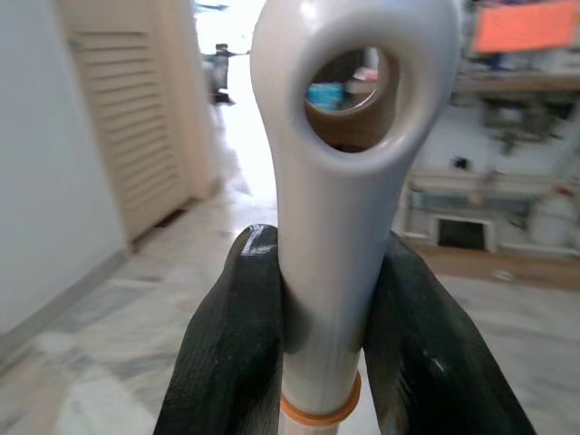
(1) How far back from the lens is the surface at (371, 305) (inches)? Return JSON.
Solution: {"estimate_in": 3.1}
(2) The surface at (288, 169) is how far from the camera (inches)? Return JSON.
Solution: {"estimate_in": 2.4}
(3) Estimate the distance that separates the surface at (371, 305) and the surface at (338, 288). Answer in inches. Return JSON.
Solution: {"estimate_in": 0.5}
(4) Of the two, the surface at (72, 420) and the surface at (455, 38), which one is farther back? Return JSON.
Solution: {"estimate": "surface at (72, 420)"}
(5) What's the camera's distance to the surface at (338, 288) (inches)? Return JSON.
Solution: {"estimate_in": 2.7}
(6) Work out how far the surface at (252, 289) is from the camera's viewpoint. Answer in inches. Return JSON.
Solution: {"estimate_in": 2.6}
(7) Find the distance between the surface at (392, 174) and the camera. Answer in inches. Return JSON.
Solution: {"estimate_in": 2.4}
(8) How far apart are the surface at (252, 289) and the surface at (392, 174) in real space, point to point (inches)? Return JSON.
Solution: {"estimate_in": 1.2}
